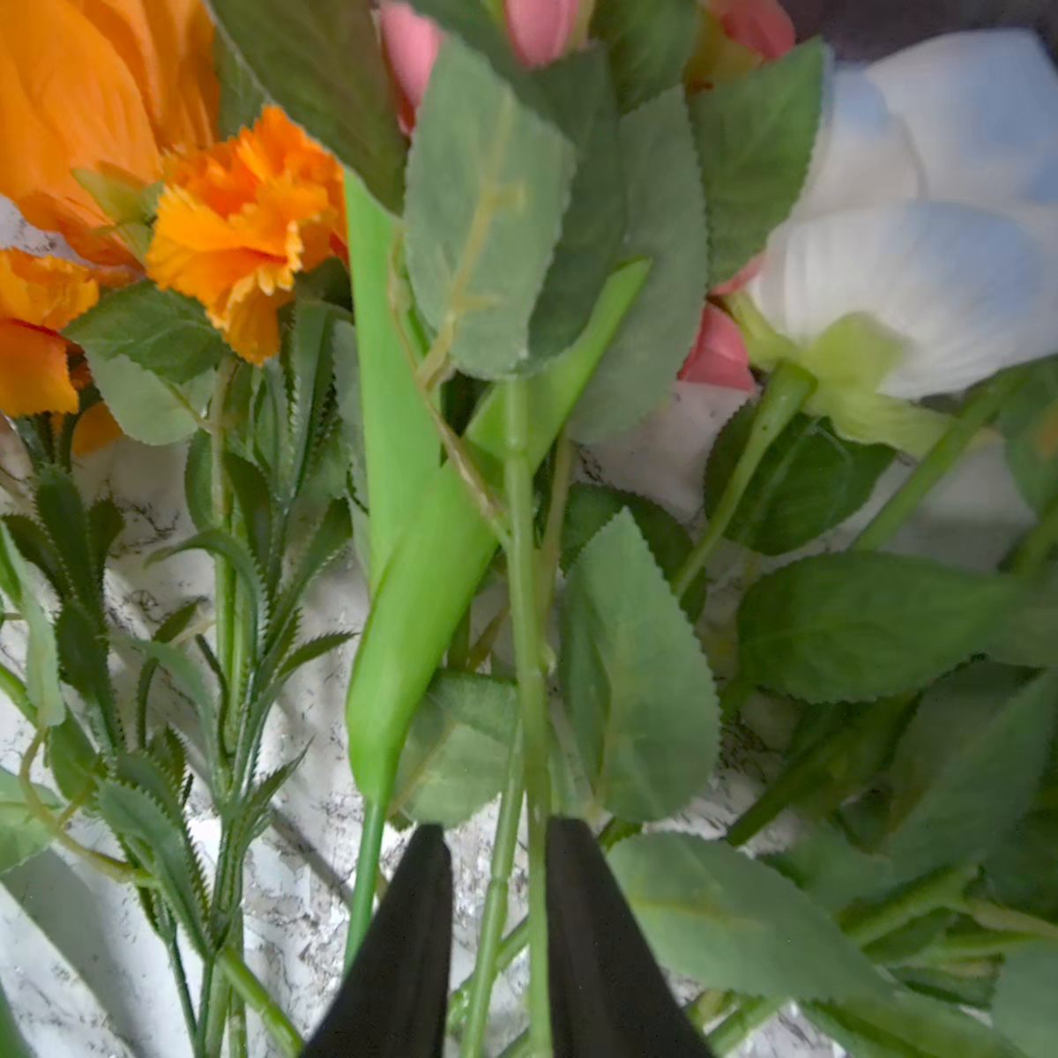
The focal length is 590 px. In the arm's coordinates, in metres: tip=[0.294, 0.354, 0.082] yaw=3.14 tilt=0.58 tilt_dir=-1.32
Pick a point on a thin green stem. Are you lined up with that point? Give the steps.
Thin green stem: pixel (788, 391)
Where the gripper would land: (509, 799)
Offset right in the picture ≈ 0.061 m
Offset up in the picture ≈ 0.082 m
Picture right, in the arm's axes = (cos(yaw), sin(yaw)) = (cos(3.14), sin(3.14)) = (-1.000, 0.002)
Picture up, in the arm's axes = (-sin(yaw), cos(yaw)) = (-0.002, -1.000)
Move = offset right * picture right + offset up * picture up = 0.061 * (-1.000, 0.002) + 0.082 * (-0.002, -1.000) = (-0.061, -0.082) m
Goal = tip + move = (0.294, 0.354) + (-0.061, -0.082) = (0.233, 0.272) m
Distance to move = sqrt((-0.061)^2 + (-0.082)^2) = 0.102 m
Lined up (within 0.02 m)? 0.102 >= 0.02, so no
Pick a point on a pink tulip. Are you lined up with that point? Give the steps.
Pink tulip: pixel (718, 336)
Where the gripper would land: (509, 799)
Offset right in the picture ≈ 0.046 m
Offset up in the picture ≈ 0.092 m
Picture right, in the arm's axes = (cos(yaw), sin(yaw)) = (cos(3.14), sin(3.14)) = (-1.000, 0.002)
Picture up, in the arm's axes = (-sin(yaw), cos(yaw)) = (-0.002, -1.000)
Move = offset right * picture right + offset up * picture up = 0.046 * (-1.000, 0.002) + 0.092 * (-0.002, -1.000) = (-0.046, -0.092) m
Goal = tip + move = (0.294, 0.354) + (-0.046, -0.092) = (0.248, 0.262) m
Distance to move = sqrt((-0.046)^2 + (-0.092)^2) = 0.103 m
Lined up (within 0.02 m)? 0.103 >= 0.02, so no
